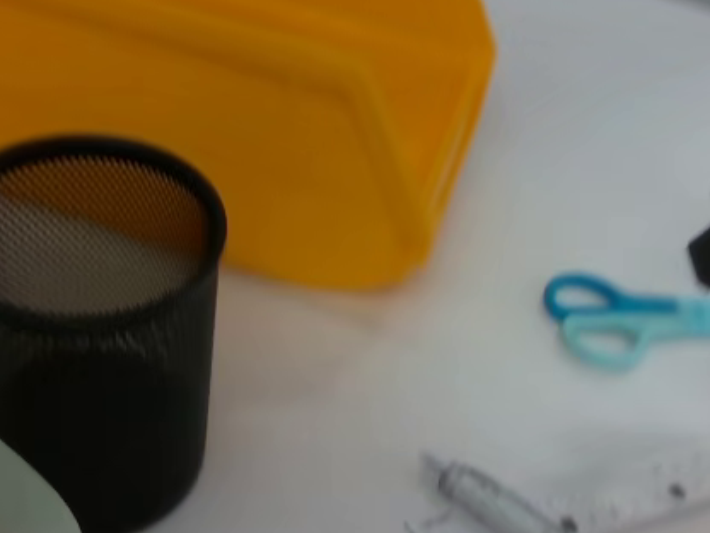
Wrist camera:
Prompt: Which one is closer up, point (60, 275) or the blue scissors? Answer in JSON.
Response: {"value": "point (60, 275)"}

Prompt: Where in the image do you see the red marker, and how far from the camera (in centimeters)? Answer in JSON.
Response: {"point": null, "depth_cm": null}

